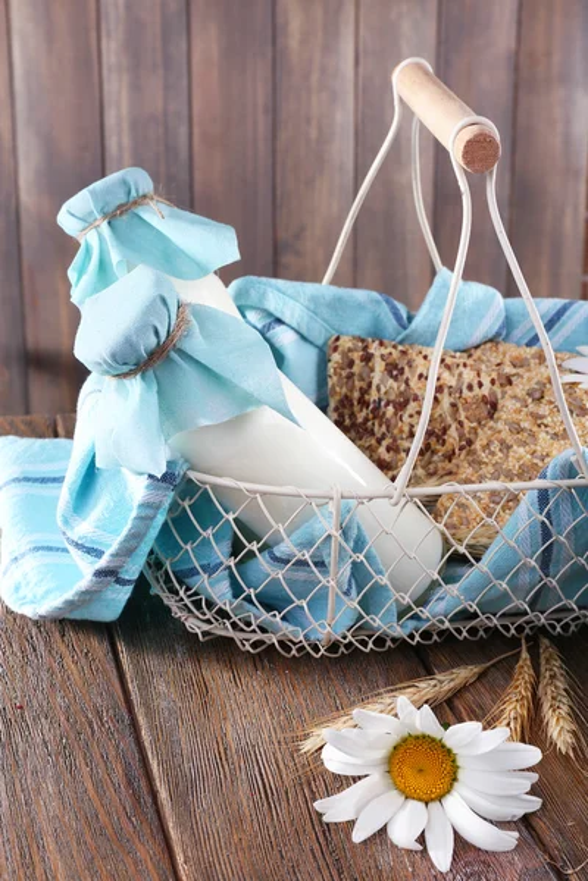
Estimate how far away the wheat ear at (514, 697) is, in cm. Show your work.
Endpoints: (525, 640), (488, 725)
Actual span ≈ 3.6 cm
Apparent span = √((525 − 488)² + (725 − 640)²) = 93 px
Focal length ≈ 2110 px
Distance = focal length × actual span ÷ apparent span = 2110 × 3.6 ÷ 93 = 81.7 cm
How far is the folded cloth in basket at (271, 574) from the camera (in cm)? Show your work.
Endpoints: (154, 554), (388, 586)
Actual span ≈ 9.7 cm
Apparent span = √((388 − 154)² + (586 − 554)²) = 236 px
Distance = focal length × actual span ÷ apparent span = 2110 × 9.7 ÷ 236 = 86.7 cm
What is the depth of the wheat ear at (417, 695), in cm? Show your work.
Endpoints: (299, 737), (514, 654)
Actual span ≈ 9.1 cm
Apparent span = √((514 − 299)² + (737 − 654)²) = 230 px
Distance = focal length × actual span ÷ apparent span = 2110 × 9.1 ÷ 230 = 83.5 cm
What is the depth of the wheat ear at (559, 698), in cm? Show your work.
Endpoints: (542, 636), (573, 760)
Actual span ≈ 5.0 cm
Apparent span = √((573 − 542)² + (760 − 636)²) = 128 px
Distance = focal length × actual span ÷ apparent span = 2110 × 5.0 ÷ 128 = 82.4 cm
